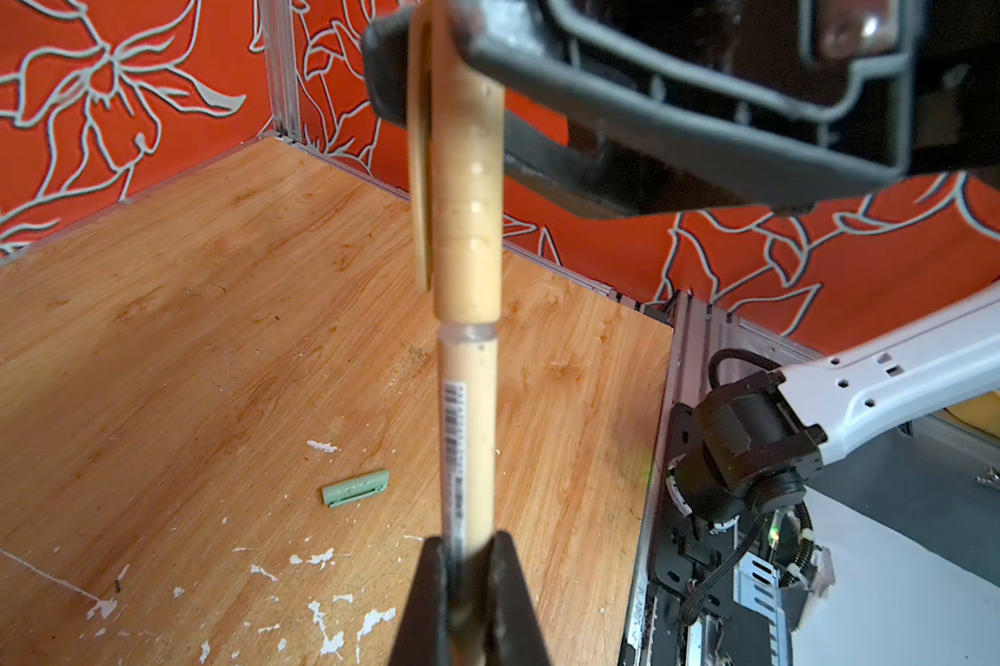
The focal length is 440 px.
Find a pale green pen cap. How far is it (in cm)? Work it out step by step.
Position in the image: (356, 487)
Edge pixels: (322, 499), (388, 478)
Span in pixels = sqrt((388 - 322)**2 + (499 - 478)**2) = 69 px
Physical span ~ 5.8 cm
Distance from the camera = focal length * physical span / span in pixels = 440 * 5.8 / 69 = 37.0 cm
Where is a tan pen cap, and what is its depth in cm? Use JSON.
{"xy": [466, 203], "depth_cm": 7.6}
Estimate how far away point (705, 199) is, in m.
0.106
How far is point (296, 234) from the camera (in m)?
0.597
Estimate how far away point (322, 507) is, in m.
0.374
